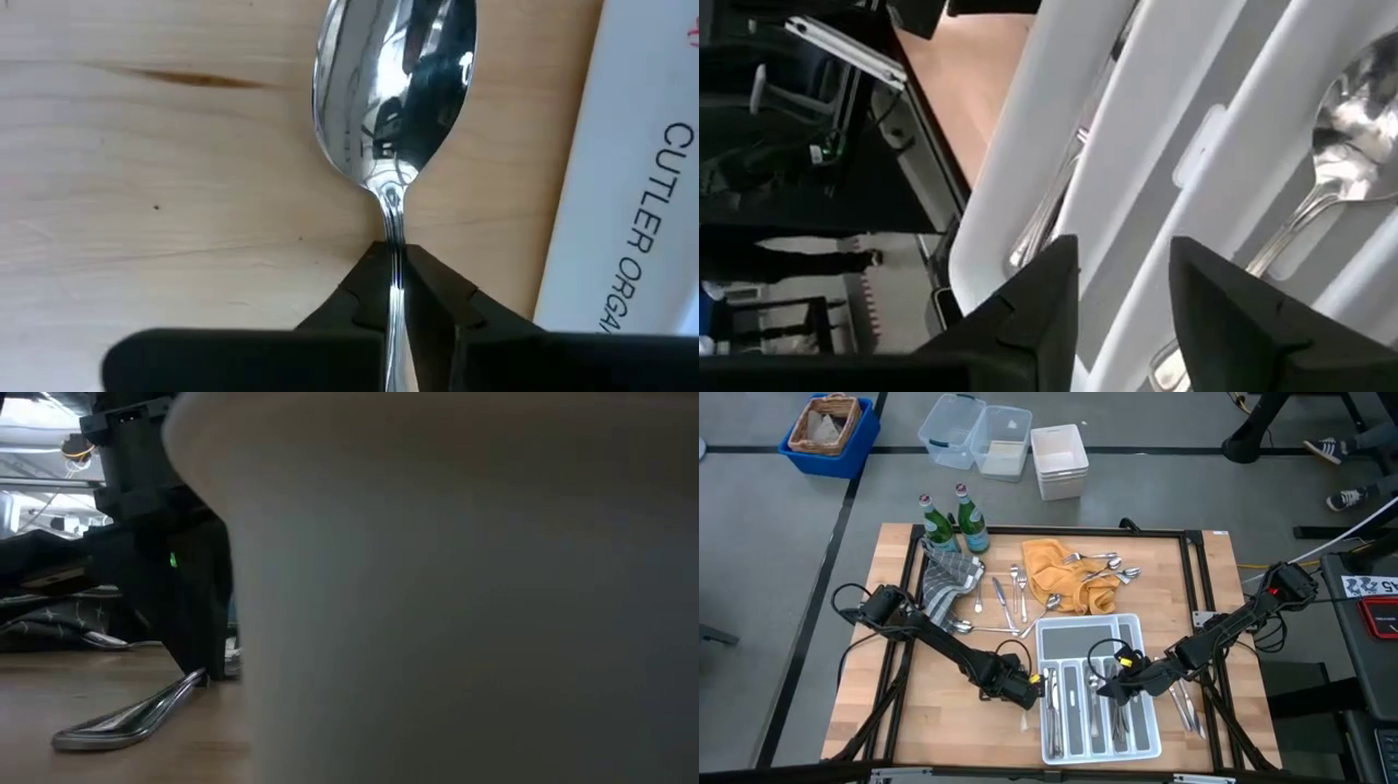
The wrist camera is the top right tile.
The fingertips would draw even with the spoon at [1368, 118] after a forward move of 4 cm.
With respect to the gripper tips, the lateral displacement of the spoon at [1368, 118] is 8 cm right.
